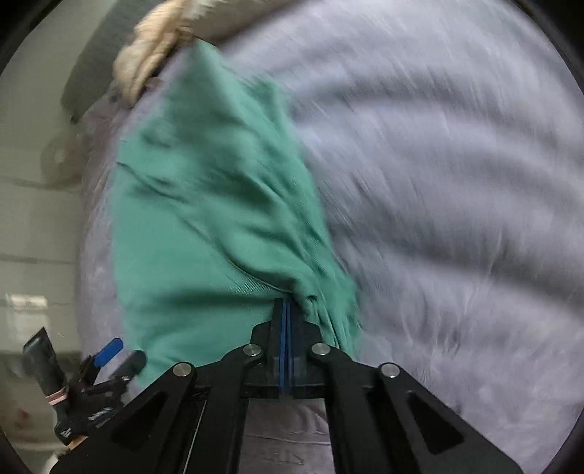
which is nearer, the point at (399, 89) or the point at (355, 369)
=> The point at (355, 369).
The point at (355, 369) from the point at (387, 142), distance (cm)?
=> ~13.0 centimeters.
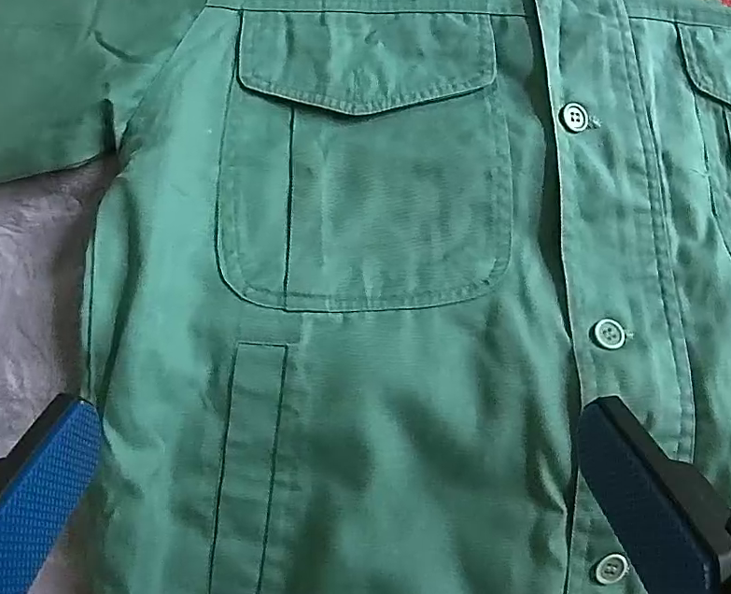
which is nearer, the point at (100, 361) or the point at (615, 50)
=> The point at (100, 361).
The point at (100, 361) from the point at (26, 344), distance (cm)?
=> ~5.3 centimeters.
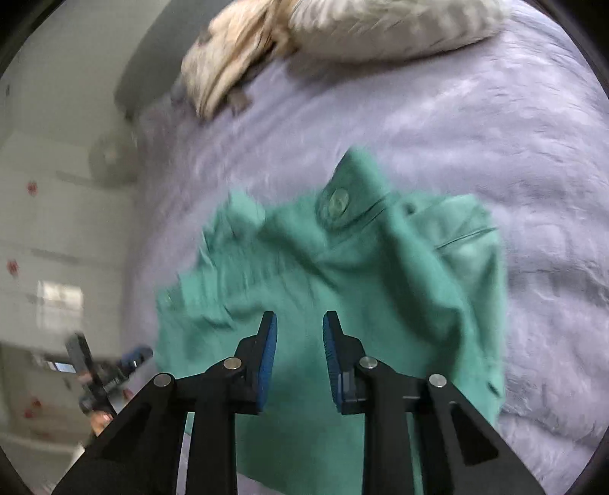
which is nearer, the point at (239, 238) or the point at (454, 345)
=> The point at (454, 345).
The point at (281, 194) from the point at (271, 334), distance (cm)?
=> ~18.3 centimeters.
